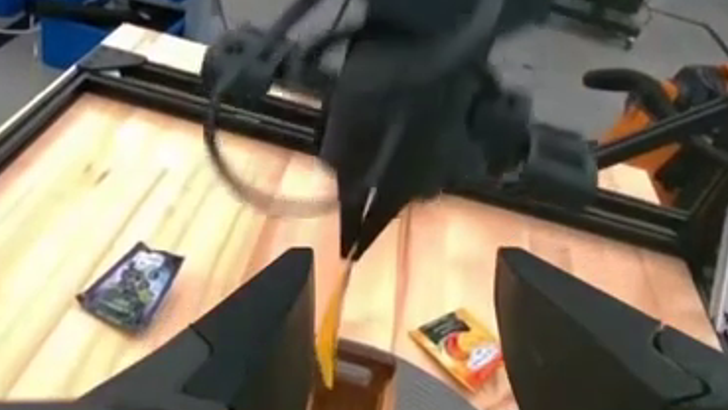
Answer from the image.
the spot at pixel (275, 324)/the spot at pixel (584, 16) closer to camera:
The spot at pixel (275, 324).
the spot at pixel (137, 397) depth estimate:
61mm.
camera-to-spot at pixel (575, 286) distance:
88mm.
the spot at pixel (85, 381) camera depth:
450mm.
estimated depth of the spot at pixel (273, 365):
74mm.
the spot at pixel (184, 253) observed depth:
567mm.
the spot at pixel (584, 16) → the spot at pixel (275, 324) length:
4178mm.
